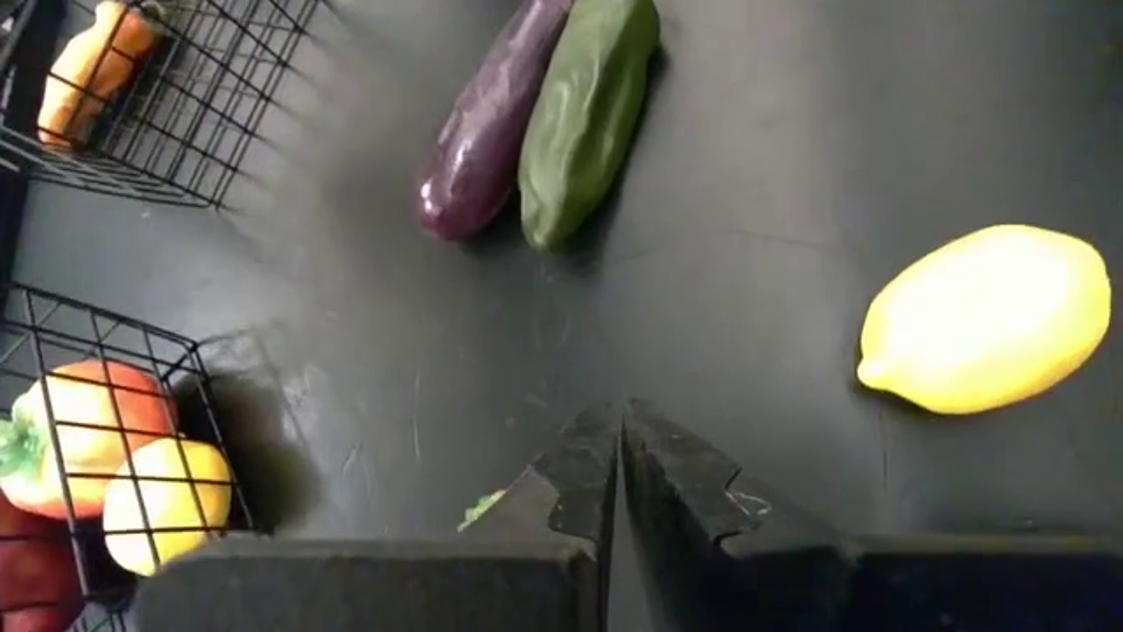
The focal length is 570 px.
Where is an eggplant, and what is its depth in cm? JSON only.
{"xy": [469, 172], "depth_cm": 25.0}
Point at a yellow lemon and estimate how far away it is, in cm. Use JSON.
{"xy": [185, 511], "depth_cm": 26.9}
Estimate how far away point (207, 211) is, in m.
0.369
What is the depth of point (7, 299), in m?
0.436
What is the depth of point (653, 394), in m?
0.235
